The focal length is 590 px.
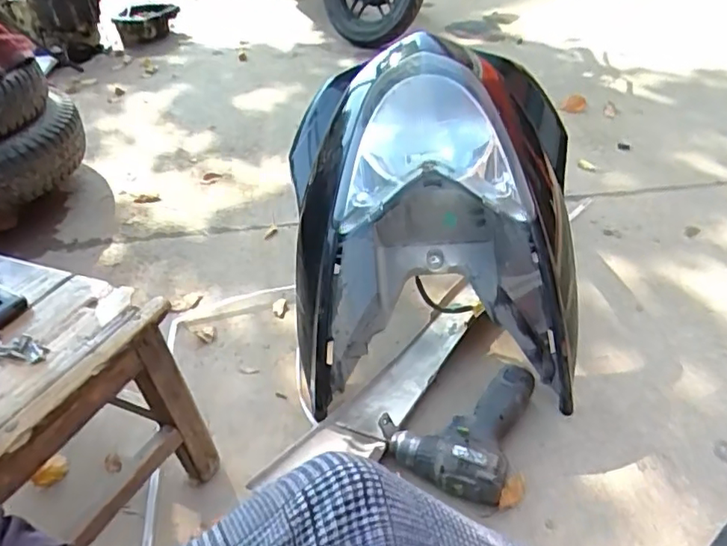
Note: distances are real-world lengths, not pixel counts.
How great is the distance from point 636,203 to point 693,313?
0.269 metres

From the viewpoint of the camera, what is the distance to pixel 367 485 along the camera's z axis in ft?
1.117

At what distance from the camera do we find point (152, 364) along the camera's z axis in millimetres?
614

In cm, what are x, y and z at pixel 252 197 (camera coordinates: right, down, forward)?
(-24.3, -16.5, 129.3)

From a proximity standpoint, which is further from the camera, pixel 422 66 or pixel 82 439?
pixel 82 439

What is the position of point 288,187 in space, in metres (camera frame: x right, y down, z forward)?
(-0.160, -0.184, 1.273)

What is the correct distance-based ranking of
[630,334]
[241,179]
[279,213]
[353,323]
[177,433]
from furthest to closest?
[241,179] > [279,213] > [630,334] > [353,323] > [177,433]

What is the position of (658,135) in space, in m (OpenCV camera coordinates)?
(0.616, -0.288, 1.237)

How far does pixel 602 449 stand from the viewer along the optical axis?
731 millimetres

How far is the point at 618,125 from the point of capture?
4.176ft

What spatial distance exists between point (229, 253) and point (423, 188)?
52.0 cm

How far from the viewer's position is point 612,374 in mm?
815

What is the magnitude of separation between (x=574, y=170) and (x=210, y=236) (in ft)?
2.408

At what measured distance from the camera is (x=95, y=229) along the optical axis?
4.309 ft

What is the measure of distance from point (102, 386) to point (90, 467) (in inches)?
11.71

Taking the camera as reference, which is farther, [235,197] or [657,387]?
[235,197]

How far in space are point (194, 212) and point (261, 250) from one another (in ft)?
0.866

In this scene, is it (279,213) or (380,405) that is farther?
(279,213)

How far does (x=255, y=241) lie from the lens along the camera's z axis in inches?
45.31

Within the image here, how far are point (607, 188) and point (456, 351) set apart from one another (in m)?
0.495

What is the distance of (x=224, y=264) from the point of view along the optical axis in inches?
44.08

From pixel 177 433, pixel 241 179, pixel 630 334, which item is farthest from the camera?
pixel 241 179

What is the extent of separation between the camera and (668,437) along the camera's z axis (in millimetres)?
728
